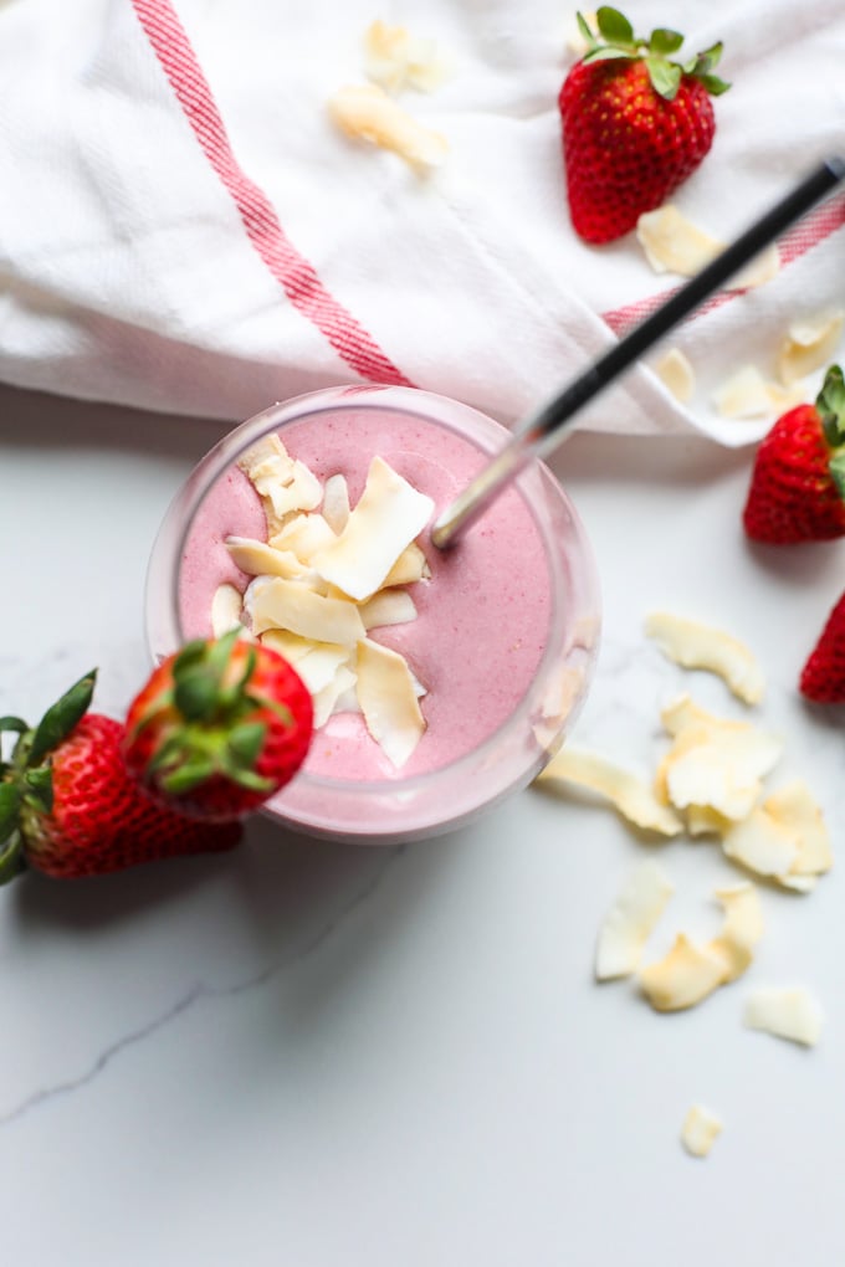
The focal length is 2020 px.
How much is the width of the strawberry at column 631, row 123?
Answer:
around 3.2cm
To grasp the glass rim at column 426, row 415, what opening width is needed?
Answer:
around 8.3cm
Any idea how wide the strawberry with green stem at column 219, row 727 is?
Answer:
around 3.0cm
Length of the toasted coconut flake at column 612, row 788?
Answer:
around 3.1cm
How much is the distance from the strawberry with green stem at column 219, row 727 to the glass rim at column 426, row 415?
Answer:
around 9.4cm
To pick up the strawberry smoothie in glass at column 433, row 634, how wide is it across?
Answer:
around 8.5cm
